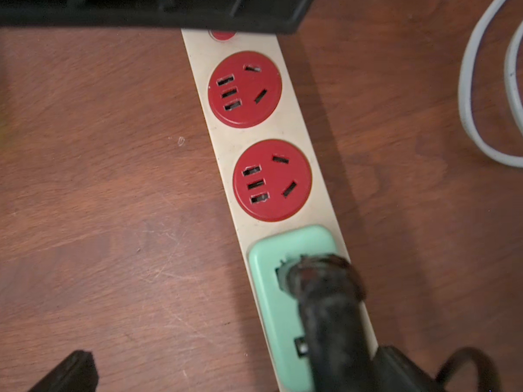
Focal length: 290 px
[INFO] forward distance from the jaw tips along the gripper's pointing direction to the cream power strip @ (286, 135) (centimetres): 6.4
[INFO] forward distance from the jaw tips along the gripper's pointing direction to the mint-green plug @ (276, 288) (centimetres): 2.4
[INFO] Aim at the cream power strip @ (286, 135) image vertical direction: up
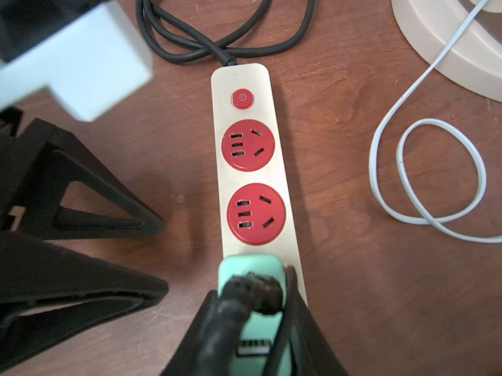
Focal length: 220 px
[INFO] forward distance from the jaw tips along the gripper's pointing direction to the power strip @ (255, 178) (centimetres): 6.9
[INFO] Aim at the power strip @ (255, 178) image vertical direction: up
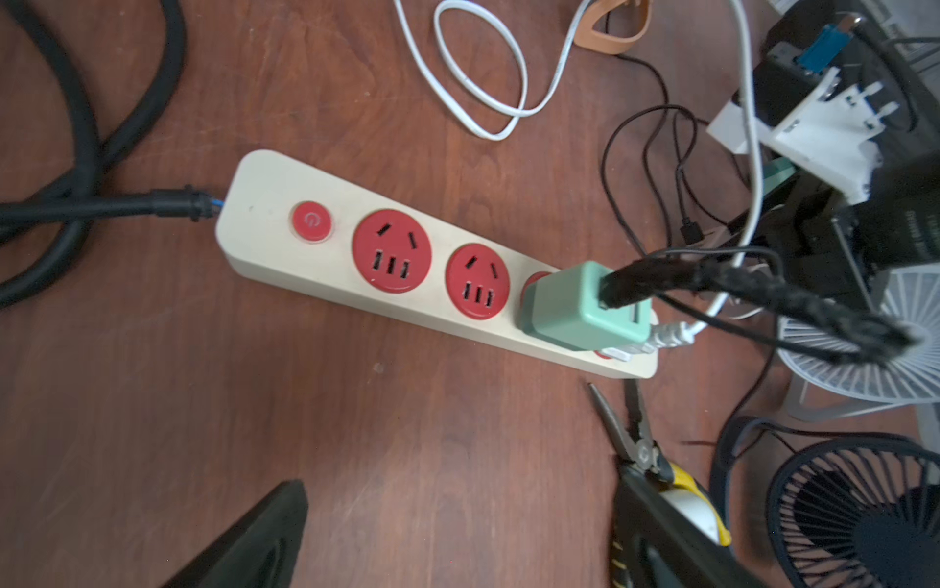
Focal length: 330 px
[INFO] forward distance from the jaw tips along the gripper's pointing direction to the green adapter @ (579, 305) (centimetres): 5.5
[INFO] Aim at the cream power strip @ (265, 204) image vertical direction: up
